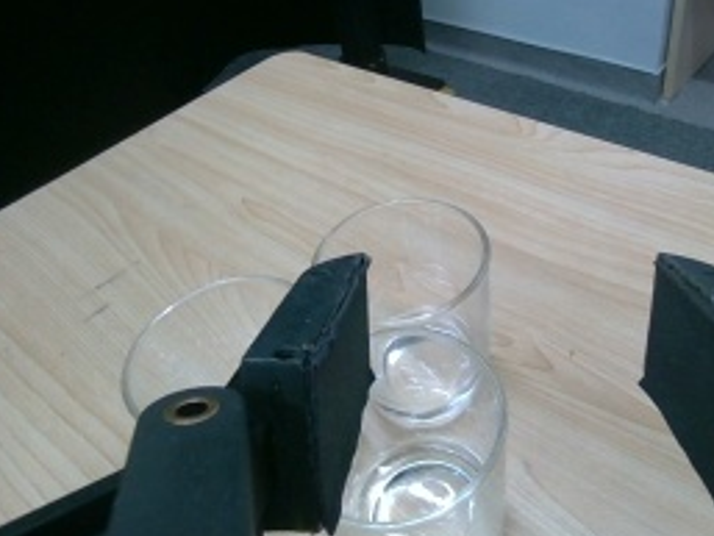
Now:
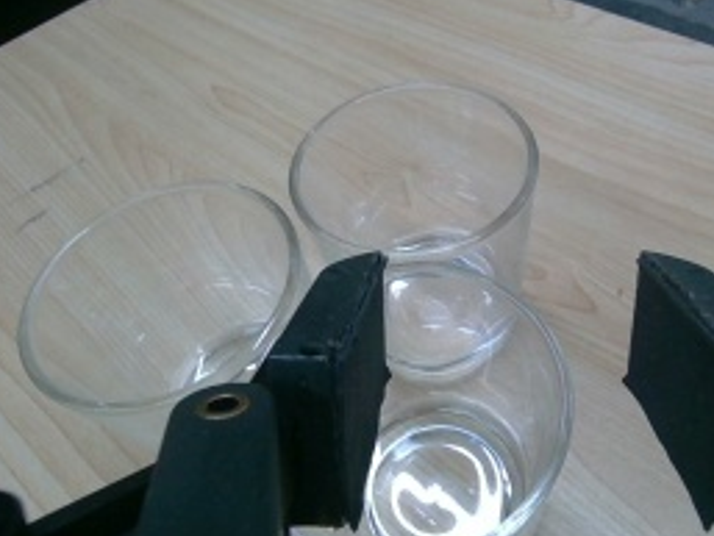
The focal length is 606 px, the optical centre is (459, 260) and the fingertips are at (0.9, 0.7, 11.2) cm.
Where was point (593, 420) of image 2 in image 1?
[549, 454]
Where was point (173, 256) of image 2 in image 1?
[214, 338]
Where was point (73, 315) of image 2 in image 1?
[133, 387]
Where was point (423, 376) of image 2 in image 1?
[412, 423]
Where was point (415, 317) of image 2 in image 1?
[407, 380]
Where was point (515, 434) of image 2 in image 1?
[483, 460]
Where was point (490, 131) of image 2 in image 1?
[463, 230]
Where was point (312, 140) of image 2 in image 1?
[326, 242]
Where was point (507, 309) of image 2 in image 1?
[476, 368]
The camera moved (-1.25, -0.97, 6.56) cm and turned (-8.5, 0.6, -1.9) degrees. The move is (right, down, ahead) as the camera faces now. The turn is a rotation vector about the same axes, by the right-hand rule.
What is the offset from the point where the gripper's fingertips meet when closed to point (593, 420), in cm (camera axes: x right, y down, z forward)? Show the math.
Same point in image 1: (549, 454)
Lens distortion: small
Without the rotation = (549, 454) rotated by (8.5, -0.6, 1.9) degrees = (535, 361)
Shift in y = 361 - 420 = -59 px
Pixels from centre = 361 - 260 = 101 px
Depth = (focal length * move down - pixels from centre * move ahead) / shift = (606 * (-0.97) - 101 * 6.56) / (-59) = (-587.82 - 662.56) / (-59) = -1250.38 / (-59) = 21.2 cm
Right of the camera = (x - centre x) * depth / focal length = (593 - 459) * 21.2 / 606 = 4.7 cm
Down from the camera = (y - centre y) * depth / focal length = (420 - 260) * 21.2 / 606 = 5.6 cm
From the fingertips = (right, down, depth) - fingertips = (4.7, 5.6, 21.2) - (0.9, 0.7, 11.2) = (3.8, 4.9, 10.0) cm
Would the fingertips close on that exact spot? no
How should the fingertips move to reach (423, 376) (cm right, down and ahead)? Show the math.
Same point in image 1: (412, 423)
Lens distortion: small
Without the rotation = (412, 423) rotated by (8.5, -0.6, 1.9) degrees = (403, 328)
Shift in y = 328 - 376 = -48 px
Pixels from centre = 328 - 260 = 68 px
Depth = (focal length * move down - pixels from centre * move ahead) / shift = (606 * (-0.97) - 68 * 6.56) / (-48) = (-587.82 - 446.08) / (-48) = -1033.9 / (-48) = 21.5 cm
Right of the camera = (x - centre x) * depth / focal length = (423 - 459) * 21.5 / 606 = -1.3 cm
Down from the camera = (y - centre y) * depth / focal length = (376 - 260) * 21.5 / 606 = 4.1 cm
From the fingertips = (right, down, depth) - fingertips = (-1.3, 4.1, 21.5) - (0.9, 0.7, 11.2) = (-2.2, 3.4, 10.3) cm
Would the fingertips close on that exact spot? no
